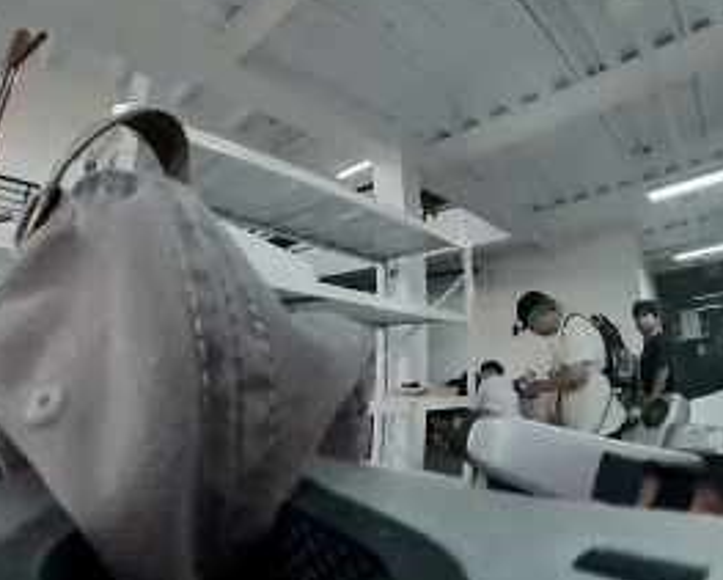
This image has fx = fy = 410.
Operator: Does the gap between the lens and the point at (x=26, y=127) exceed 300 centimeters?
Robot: yes
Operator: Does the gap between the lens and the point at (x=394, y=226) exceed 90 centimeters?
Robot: yes
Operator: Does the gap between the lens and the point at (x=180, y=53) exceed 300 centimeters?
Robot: no
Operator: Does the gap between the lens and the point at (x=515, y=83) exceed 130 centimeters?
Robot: yes
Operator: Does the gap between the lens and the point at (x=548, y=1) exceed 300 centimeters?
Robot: no
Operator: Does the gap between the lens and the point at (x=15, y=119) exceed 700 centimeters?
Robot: no
